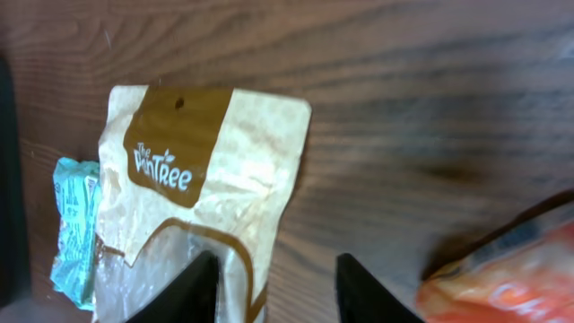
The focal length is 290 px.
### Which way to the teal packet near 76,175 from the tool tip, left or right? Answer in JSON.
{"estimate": "left"}

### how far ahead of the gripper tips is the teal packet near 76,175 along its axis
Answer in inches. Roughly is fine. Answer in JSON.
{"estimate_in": 6}

